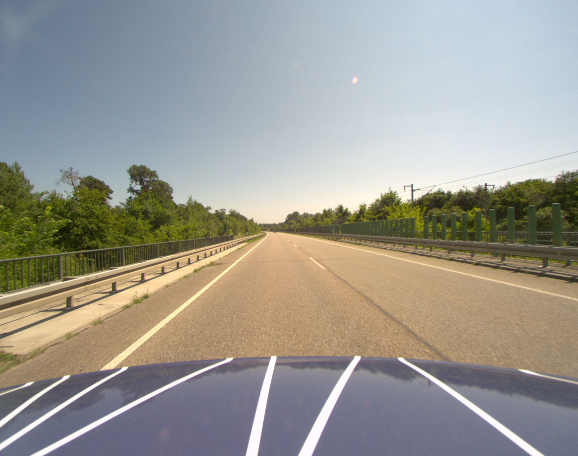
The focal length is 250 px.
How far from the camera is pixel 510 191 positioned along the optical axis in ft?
166

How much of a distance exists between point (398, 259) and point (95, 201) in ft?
109

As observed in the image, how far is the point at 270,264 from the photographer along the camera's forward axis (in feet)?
38.5

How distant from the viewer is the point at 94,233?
27850 millimetres

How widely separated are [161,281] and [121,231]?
30.2 meters

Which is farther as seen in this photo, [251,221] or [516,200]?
[251,221]

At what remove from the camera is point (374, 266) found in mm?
10186

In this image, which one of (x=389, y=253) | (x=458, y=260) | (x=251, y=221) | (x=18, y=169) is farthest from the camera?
(x=251, y=221)

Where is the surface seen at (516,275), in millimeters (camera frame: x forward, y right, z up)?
(7592, 6559, -1378)

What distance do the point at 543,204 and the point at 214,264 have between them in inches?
2245

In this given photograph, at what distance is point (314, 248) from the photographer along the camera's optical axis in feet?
67.5

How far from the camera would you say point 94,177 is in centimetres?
6731

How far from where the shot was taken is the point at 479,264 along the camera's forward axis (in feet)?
30.7

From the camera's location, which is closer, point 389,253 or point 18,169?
point 389,253

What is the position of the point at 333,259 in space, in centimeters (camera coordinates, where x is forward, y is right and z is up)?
(1280, 221, -161)

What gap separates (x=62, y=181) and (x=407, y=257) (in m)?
70.5

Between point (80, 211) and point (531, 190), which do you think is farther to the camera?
point (531, 190)

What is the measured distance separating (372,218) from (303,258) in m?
26.0

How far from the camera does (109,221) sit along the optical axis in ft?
88.0

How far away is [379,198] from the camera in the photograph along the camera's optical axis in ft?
128

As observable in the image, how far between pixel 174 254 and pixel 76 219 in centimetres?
2398

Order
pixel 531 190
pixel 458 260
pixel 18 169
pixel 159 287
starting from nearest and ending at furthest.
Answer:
1. pixel 159 287
2. pixel 458 260
3. pixel 18 169
4. pixel 531 190

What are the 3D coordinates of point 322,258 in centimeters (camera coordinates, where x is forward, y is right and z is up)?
(1344, 173, -164)
